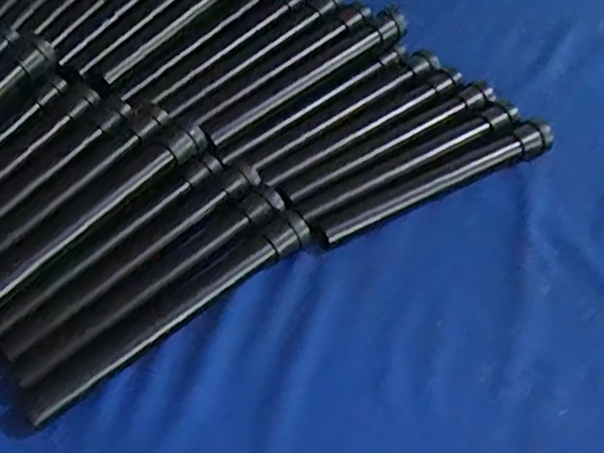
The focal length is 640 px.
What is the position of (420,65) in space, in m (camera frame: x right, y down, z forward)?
(0.123, -0.167, 0.666)

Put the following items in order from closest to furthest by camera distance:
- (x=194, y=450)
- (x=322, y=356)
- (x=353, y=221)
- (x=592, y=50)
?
(x=194, y=450), (x=322, y=356), (x=353, y=221), (x=592, y=50)

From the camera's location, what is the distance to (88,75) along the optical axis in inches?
23.56

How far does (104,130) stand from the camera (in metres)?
0.555

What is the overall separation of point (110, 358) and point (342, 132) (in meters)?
0.295

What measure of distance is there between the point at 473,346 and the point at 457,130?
22.1cm

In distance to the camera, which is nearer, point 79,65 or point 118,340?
point 118,340

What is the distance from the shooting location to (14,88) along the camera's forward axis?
0.565 metres

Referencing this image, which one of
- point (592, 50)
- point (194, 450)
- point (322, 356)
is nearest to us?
point (194, 450)

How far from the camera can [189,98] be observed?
0.596 meters

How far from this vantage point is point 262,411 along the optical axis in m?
0.453

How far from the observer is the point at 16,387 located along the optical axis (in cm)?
44.9

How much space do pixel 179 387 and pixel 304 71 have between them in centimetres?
33.1

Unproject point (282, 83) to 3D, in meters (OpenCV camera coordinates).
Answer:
(-0.019, -0.139, 0.621)

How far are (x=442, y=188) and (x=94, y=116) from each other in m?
0.317

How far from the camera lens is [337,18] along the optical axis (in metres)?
0.667

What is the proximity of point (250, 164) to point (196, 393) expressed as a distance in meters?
0.212

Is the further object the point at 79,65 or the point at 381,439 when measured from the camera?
the point at 79,65

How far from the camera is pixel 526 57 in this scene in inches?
28.13

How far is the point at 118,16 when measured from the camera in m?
0.642

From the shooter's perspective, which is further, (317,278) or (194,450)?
(317,278)

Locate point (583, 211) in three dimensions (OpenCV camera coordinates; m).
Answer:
(0.248, -0.013, 0.566)

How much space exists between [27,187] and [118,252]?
0.303 ft
